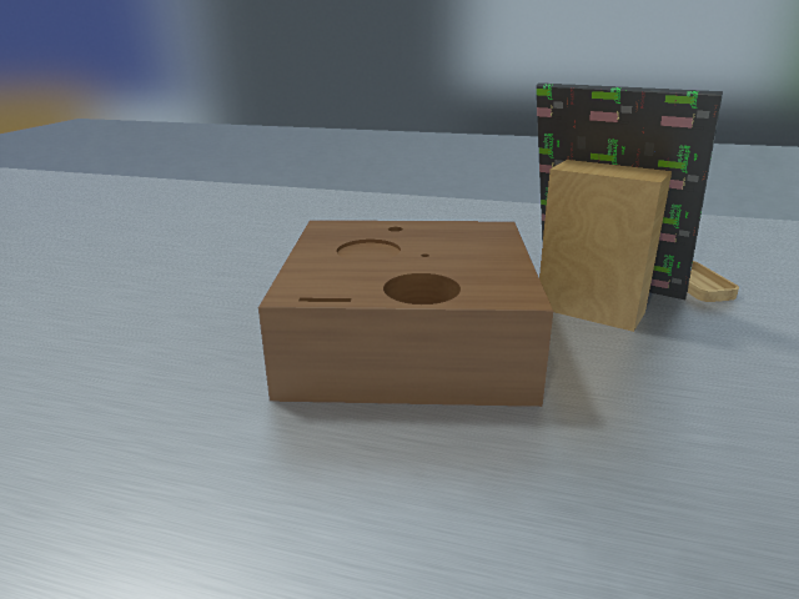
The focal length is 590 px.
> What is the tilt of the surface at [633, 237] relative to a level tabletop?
~90°
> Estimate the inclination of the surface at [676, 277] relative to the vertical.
~20°
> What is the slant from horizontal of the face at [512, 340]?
~90°
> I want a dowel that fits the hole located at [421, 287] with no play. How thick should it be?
~5 centimetres
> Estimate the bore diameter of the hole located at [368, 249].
~5 centimetres
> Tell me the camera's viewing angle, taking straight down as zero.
~65°
